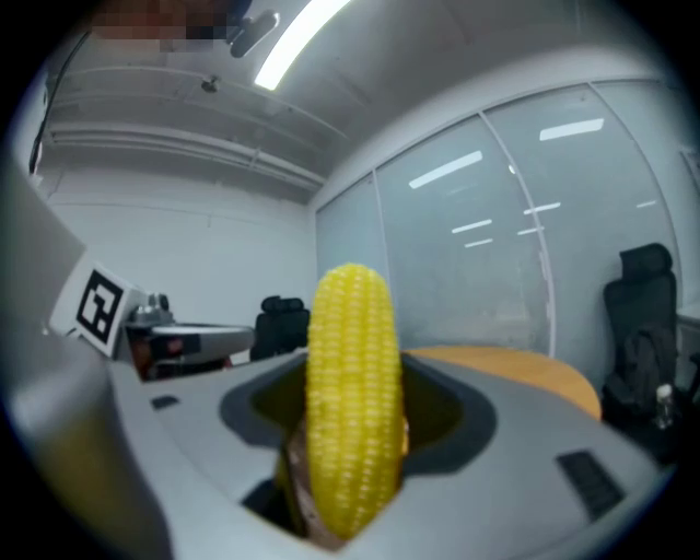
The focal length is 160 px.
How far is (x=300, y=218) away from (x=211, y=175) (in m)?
1.40

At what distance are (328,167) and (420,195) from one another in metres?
1.63

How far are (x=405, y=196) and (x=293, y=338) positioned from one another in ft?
6.17

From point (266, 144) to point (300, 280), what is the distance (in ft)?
7.38

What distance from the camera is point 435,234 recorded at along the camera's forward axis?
3.557 feet

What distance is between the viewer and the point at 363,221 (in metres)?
1.61

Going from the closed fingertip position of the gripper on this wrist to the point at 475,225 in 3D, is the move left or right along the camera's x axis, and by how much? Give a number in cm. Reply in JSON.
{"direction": "right", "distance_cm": 78.4}

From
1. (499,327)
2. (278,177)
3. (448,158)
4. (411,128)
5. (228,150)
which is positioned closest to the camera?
(499,327)

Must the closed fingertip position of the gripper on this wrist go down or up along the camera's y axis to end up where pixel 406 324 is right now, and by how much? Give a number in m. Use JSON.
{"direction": "down", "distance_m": 0.321}

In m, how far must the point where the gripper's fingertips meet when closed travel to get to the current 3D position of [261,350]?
1.65

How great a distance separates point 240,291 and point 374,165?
1989 millimetres

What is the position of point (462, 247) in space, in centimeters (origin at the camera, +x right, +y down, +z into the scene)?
(71.1, -19.0, 95.0)

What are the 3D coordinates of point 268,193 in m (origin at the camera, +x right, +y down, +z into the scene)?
(-1.216, -1.213, 2.084)

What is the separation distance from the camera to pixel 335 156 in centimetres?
204.4

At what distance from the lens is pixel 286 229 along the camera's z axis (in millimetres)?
2151

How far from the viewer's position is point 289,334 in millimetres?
1792

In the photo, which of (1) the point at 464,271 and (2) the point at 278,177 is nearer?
(1) the point at 464,271

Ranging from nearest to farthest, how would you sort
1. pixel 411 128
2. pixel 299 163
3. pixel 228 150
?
pixel 411 128
pixel 228 150
pixel 299 163

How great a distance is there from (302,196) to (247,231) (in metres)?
1.09

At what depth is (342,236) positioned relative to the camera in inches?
72.56

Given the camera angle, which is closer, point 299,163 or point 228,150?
point 228,150

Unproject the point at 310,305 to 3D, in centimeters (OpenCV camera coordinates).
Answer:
(-57.1, 38.7, 215.3)

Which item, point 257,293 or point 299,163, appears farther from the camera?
point 299,163

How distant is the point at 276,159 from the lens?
1.65 metres

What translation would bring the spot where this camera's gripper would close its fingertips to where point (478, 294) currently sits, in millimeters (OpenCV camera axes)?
(778, 57, 759)

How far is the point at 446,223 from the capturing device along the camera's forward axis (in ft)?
3.36

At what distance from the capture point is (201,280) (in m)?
1.41
